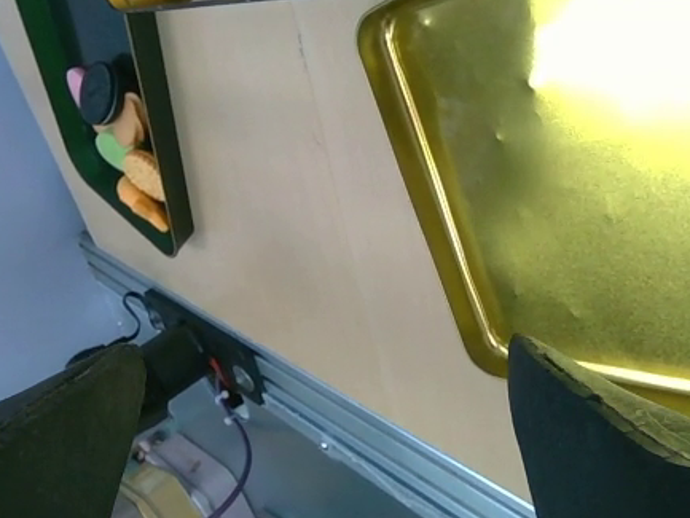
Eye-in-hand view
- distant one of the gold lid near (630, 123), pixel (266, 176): pixel (266, 176)
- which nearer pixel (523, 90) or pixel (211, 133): pixel (523, 90)
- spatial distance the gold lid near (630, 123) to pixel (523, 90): 4.0 cm
